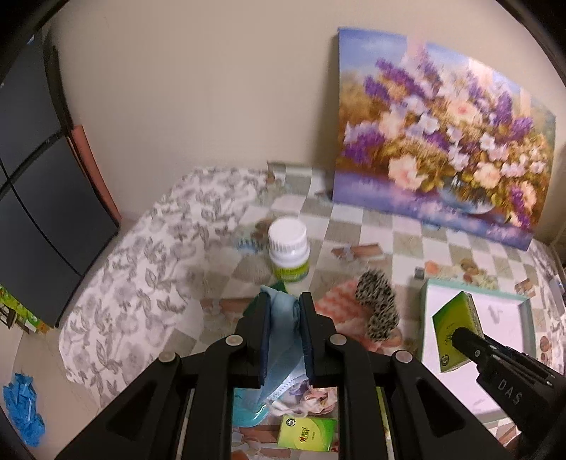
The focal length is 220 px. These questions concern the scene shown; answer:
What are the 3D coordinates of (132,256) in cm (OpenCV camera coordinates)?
(-34.9, 3.1, 42.1)

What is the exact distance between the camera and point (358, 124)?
0.359 meters

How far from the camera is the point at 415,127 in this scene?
31.7cm

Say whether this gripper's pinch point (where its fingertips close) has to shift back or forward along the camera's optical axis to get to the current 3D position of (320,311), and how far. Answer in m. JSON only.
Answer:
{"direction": "forward", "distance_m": 0.147}

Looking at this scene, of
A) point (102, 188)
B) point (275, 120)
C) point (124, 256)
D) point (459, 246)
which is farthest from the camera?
point (102, 188)

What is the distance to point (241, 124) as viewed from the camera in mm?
525

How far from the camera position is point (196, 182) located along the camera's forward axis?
23.45 inches

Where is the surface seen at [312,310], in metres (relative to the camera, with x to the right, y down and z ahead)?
(0.014, 0.033, 0.100)

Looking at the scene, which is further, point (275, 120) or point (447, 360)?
point (275, 120)

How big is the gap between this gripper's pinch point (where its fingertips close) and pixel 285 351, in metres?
0.034

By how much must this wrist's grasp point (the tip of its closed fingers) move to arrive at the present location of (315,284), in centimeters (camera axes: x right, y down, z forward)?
(5.3, 3.1, 21.0)

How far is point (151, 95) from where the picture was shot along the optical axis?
516 mm

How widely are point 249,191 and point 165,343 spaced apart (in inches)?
15.47

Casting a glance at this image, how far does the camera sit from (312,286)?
0.339m

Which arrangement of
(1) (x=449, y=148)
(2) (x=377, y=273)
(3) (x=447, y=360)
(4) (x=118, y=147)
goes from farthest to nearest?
1. (4) (x=118, y=147)
2. (1) (x=449, y=148)
3. (2) (x=377, y=273)
4. (3) (x=447, y=360)

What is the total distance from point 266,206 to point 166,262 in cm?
25.0

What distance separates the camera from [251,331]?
0.085 m

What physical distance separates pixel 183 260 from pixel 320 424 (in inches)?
14.45

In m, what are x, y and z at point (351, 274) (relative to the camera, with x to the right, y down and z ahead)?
(0.115, 0.052, 0.344)

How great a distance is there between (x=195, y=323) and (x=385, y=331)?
278 millimetres

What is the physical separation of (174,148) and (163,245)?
431mm

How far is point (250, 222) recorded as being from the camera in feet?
1.479

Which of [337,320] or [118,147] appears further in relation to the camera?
[118,147]

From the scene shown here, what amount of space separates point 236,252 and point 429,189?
413 millimetres

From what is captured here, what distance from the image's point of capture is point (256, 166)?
1.987 feet

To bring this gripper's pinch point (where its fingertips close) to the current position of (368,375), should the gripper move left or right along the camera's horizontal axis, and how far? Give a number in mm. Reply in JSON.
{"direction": "right", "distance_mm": 28}

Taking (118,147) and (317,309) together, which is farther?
(118,147)
